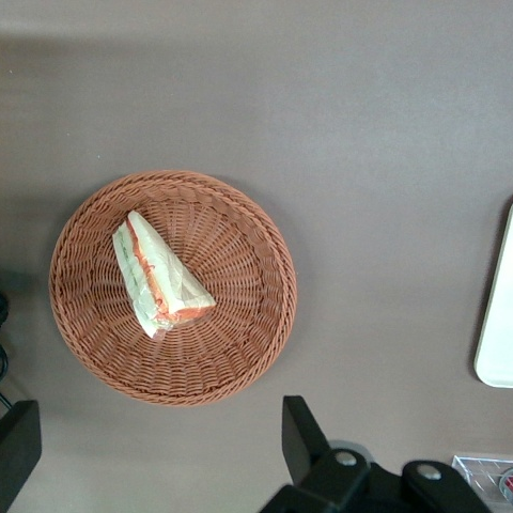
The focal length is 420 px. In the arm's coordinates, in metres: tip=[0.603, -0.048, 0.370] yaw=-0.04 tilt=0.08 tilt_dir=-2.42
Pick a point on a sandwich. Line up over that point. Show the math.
Sandwich: at (158, 274)
Spot straight below the gripper: (224, 241)
Error right in the image ≈ -0.065 m
Error up in the image ≈ -0.020 m
Image right, in the arm's axes = (cos(yaw), sin(yaw)) = (cos(-0.04), sin(-0.04)) = (0.999, -0.040)
Image up, in the arm's axes = (-sin(yaw), cos(yaw)) = (0.040, 0.999)
Move = error right × image right + error up × image up = -0.065 × (0.999, -0.040) + (-0.020) × (0.040, 0.999) = (-0.066, -0.017) m
Target = tip + move = (0.603, -0.048) + (-0.066, -0.017) = (0.537, -0.065) m
Length of the move = √((-0.066)² + (-0.017)²) = 0.068 m
Lined up before moving (within 0.02 m)? 0.068 ≥ 0.02, so no
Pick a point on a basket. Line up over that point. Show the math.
Basket: at (250, 321)
Spot straight below the gripper: (224, 241)
Error right in the image ≈ 0.032 m
Error up in the image ≈ -0.106 m
Image right, in the arm's axes = (cos(yaw), sin(yaw)) = (cos(-0.04), sin(-0.04)) = (0.999, -0.040)
Image up, in the arm's axes = (-sin(yaw), cos(yaw)) = (0.040, 0.999)
Move = error right × image right + error up × image up = 0.032 × (0.999, -0.040) + (-0.106) × (0.040, 0.999) = (0.028, -0.107) m
Target = tip + move = (0.603, -0.048) + (0.028, -0.107) = (0.631, -0.155) m
Length of the move = √(0.028² + (-0.107)²) = 0.111 m
Lined up before moving (within 0.02 m)? 0.111 ≥ 0.02, so no
